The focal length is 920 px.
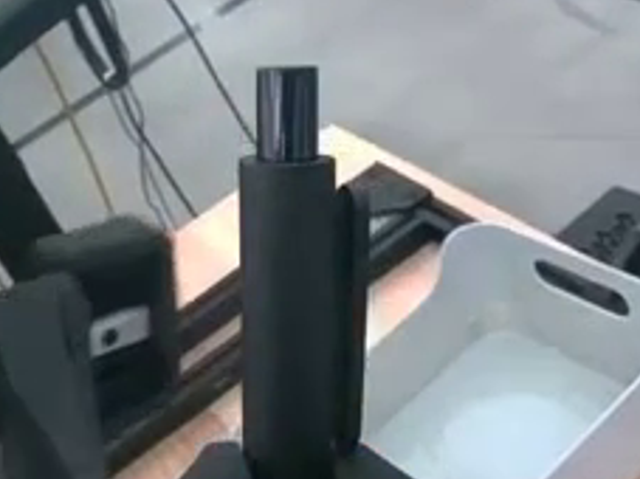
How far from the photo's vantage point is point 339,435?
0.102 metres

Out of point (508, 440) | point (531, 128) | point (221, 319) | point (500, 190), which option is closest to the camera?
point (508, 440)

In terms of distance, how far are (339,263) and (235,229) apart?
620mm

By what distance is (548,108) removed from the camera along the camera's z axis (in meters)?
2.248

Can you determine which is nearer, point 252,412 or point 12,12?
point 252,412

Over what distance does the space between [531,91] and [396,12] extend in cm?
64.6

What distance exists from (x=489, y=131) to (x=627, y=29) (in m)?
0.450

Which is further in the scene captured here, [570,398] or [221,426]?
[221,426]

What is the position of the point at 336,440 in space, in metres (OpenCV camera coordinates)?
(0.002, 0.022, 0.102)

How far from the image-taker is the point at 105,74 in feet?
4.633

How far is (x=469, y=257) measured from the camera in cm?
52.9

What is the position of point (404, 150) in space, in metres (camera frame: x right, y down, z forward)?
(0.196, -0.210, 2.292)

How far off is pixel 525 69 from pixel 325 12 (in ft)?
2.595

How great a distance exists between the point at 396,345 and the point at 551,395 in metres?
0.088

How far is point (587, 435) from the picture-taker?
0.397 meters

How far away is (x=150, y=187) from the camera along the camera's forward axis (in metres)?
2.380

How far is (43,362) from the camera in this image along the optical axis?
0.684ft

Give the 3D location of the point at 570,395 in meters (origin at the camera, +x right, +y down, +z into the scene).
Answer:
(0.133, 0.085, 0.510)

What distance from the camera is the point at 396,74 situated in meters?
2.559

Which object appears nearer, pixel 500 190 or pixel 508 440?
pixel 508 440

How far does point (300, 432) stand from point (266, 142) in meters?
0.031

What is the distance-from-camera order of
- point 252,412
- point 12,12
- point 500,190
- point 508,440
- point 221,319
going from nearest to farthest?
point 252,412 < point 508,440 < point 221,319 < point 12,12 < point 500,190

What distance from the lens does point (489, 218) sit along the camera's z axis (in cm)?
60.9
